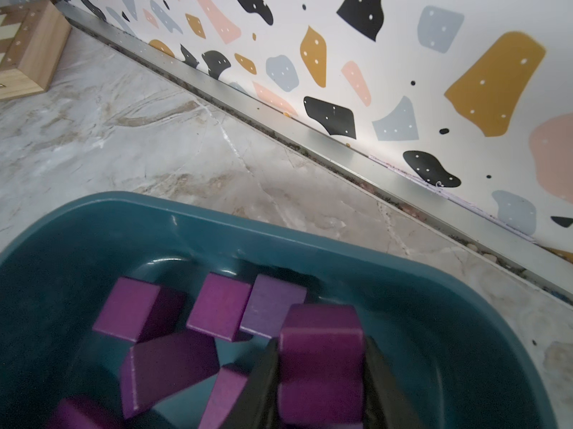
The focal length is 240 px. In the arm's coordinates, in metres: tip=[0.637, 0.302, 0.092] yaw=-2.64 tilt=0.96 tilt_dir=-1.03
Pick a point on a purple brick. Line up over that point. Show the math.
Purple brick: pixel (318, 326)
Going straight down, the gripper lands at: (323, 350)
Error right in the image: about -0.001 m
Error up in the image: about 0.006 m
Image right, in the arm's axes = (cos(yaw), sin(yaw)) = (cos(-2.64), sin(-2.64)) = (-0.877, -0.481)
Image up, in the arm's axes = (-sin(yaw), cos(yaw)) = (0.481, -0.877)
Move = error right * image right + error up * image up = -0.001 * (-0.877, -0.481) + 0.006 * (0.481, -0.877) = (0.004, -0.005) m
New position = tip + move = (0.637, 0.302) + (0.004, -0.005) = (0.641, 0.297) m
Length of the move = sqrt(0.004^2 + (-0.005)^2) = 0.006 m
Lined up before moving (within 0.02 m)? 0.006 < 0.02, so yes
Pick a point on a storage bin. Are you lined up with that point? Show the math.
Storage bin: pixel (429, 309)
Going straight down, the gripper lands at: (323, 350)
Error right in the image: about 0.053 m
Error up in the image: about 0.017 m
Image right, in the arm's axes = (cos(yaw), sin(yaw)) = (cos(-2.64), sin(-2.64)) = (-0.877, -0.481)
Image up, in the arm's axes = (-sin(yaw), cos(yaw)) = (0.481, -0.877)
Move = error right * image right + error up * image up = 0.053 * (-0.877, -0.481) + 0.017 * (0.481, -0.877) = (-0.038, -0.040) m
New position = tip + move = (0.637, 0.302) + (-0.038, -0.040) = (0.599, 0.262) m
Length of the move = sqrt((-0.038)^2 + (-0.040)^2) = 0.055 m
Lined up (within 0.02 m)? 0.055 >= 0.02, so no
